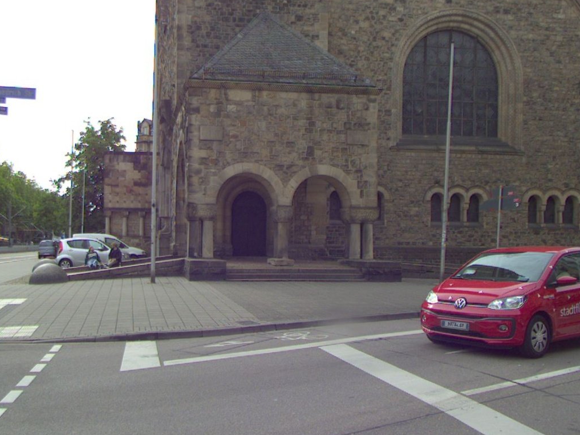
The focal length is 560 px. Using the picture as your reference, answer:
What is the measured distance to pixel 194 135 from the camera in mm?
19669

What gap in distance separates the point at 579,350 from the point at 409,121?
2334 centimetres

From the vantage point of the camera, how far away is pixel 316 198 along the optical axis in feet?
87.4

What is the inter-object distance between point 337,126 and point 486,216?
517 inches

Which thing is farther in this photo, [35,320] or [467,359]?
[35,320]

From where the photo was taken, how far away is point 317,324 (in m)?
10.6

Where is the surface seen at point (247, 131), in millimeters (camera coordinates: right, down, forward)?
(-1578, -2944, 20231)

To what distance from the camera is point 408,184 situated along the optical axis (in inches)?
1174

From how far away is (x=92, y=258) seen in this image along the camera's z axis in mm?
23373

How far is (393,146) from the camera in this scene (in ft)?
97.1

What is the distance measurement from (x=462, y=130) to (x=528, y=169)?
3.80m

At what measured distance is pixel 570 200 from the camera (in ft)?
107

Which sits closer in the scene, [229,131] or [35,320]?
[35,320]

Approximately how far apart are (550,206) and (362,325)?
25096 millimetres

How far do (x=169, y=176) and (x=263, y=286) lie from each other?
12519 mm

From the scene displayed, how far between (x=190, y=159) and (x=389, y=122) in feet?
43.8

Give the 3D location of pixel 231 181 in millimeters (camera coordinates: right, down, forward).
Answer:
(-2744, -1586, 25897)

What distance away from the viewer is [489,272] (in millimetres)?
10332

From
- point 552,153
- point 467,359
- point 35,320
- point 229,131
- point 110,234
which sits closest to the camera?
point 467,359

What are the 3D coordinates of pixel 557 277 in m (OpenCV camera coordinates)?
(3.64, 0.81, 8.53)

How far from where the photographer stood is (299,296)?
46.1 feet

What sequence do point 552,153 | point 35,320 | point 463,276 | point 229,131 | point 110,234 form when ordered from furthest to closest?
point 552,153
point 110,234
point 229,131
point 35,320
point 463,276

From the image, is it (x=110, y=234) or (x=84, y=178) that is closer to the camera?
(x=110, y=234)
